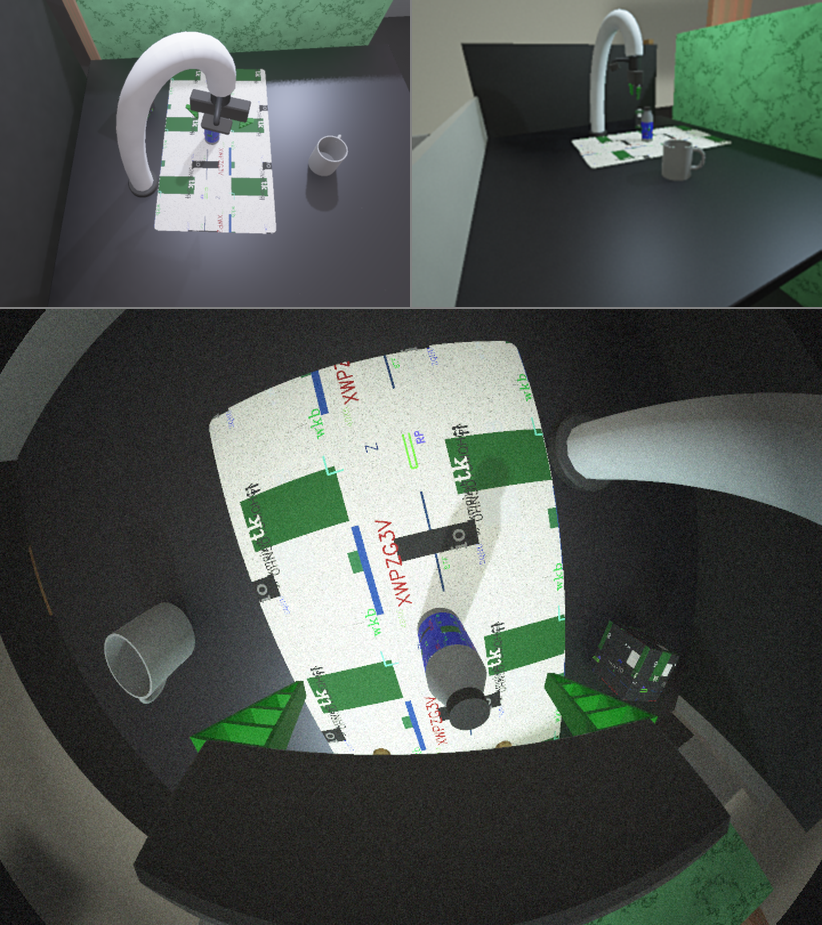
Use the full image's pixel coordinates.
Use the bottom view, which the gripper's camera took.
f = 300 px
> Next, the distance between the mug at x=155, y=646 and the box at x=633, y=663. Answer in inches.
21.9 in
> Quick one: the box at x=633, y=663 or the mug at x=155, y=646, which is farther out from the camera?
The box
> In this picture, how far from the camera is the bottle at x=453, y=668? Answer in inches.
8.6 in
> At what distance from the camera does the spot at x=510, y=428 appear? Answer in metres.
0.254 m
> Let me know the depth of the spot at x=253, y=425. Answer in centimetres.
23.5 cm
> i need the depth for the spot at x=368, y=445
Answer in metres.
0.255 m
